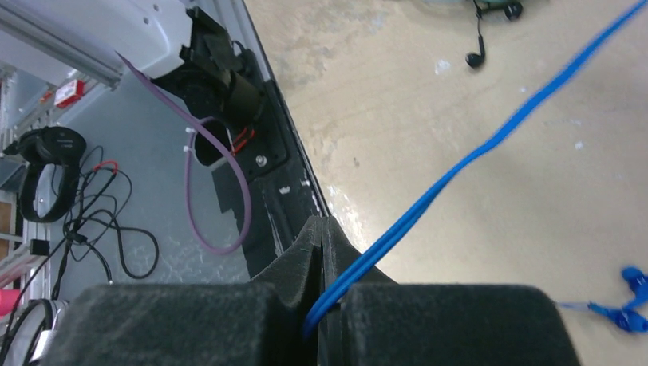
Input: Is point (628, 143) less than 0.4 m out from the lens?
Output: Yep.
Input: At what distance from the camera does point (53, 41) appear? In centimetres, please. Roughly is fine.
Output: 54
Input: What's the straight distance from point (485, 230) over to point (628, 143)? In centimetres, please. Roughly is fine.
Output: 13
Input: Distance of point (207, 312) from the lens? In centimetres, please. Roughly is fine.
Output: 3
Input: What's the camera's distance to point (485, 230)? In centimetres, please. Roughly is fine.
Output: 31
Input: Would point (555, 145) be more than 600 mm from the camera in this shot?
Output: Nope.
